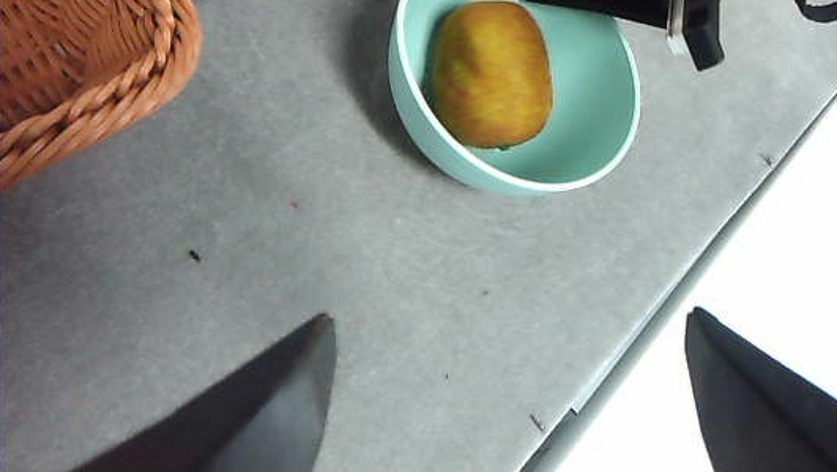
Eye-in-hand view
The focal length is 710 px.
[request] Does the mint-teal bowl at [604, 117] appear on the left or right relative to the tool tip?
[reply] In the photo, the mint-teal bowl at [604, 117] is found to the right of the gripper.
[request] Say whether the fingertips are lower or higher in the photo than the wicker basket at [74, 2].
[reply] The fingertips are lower in the photo.
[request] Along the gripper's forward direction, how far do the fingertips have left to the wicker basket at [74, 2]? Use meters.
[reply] In the gripper's forward direction, the gap from the tips to the wicker basket at [74, 2] measures 0.163m.
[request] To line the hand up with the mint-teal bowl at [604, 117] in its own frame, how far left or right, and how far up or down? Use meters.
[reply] To center the mint-teal bowl at [604, 117] on the tool axis, the gripper moves 0.042m to the right and 0.028m down.
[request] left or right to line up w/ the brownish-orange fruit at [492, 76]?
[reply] Aligning the TCP with the brownish-orange fruit at [492, 76] requires a shift to the left.
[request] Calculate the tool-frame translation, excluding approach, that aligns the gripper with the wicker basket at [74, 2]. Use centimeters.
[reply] The alignment correction needed for the wicker basket at [74, 2] in the gripper's own frame is 16.2cm to the left and 3.2cm up.
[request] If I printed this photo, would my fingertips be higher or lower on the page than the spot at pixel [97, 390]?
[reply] In the photo, the fingertips appear higher than the spot at pixel [97, 390].
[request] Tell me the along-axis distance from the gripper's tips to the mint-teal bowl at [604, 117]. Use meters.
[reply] The approach depth from the fingertips to the mint-teal bowl at [604, 117] is about 0.215m.
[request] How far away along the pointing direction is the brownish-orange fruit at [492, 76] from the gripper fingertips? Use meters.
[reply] The forward distance from the fingertips along the gripper's axis to the brownish-orange fruit at [492, 76] is 0.203m.
